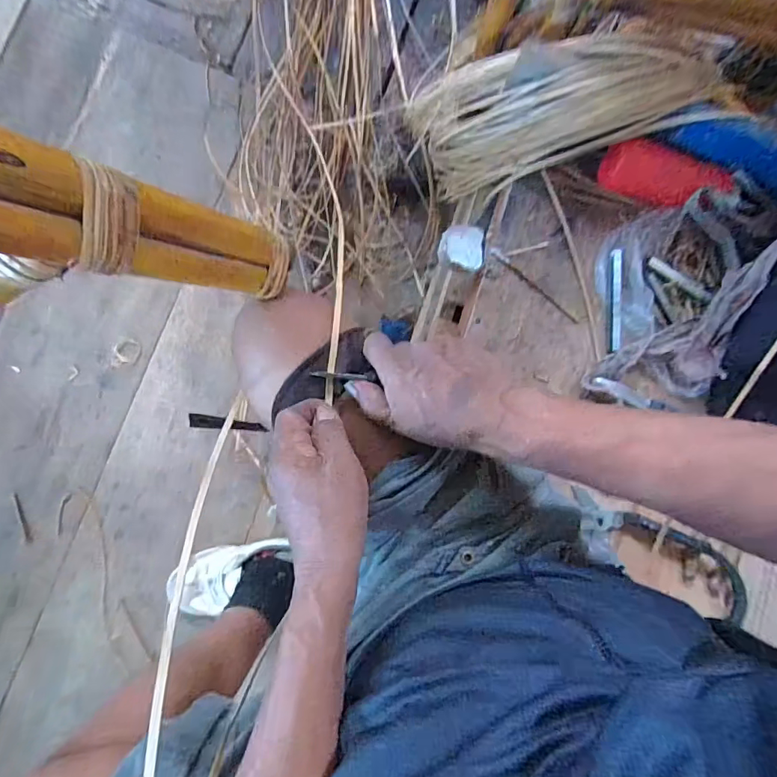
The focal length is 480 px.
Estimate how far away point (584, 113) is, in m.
0.47
